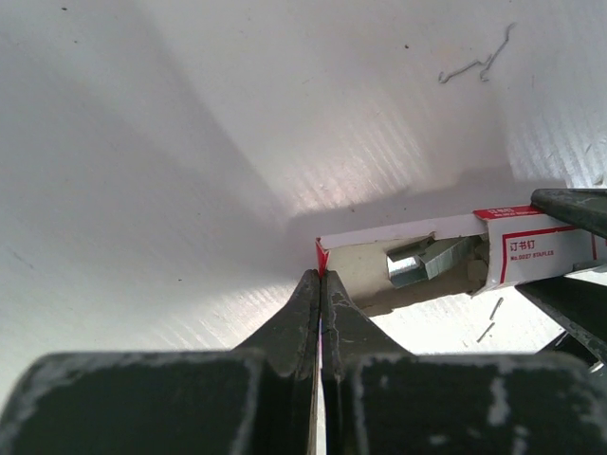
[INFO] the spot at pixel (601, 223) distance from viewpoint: 12.7 cm
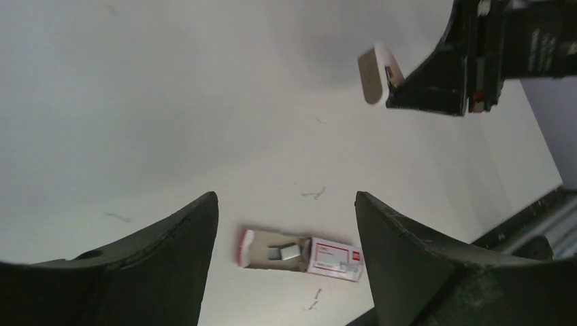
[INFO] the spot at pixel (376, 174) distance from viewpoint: 39.6 cm
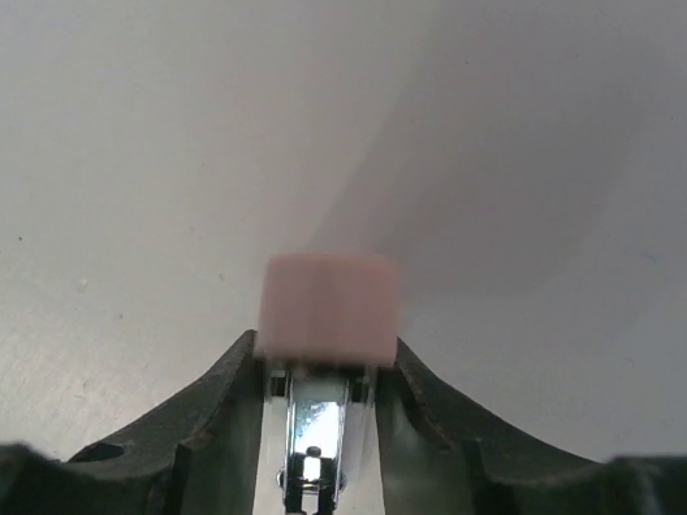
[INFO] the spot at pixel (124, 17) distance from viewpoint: 15.6 cm
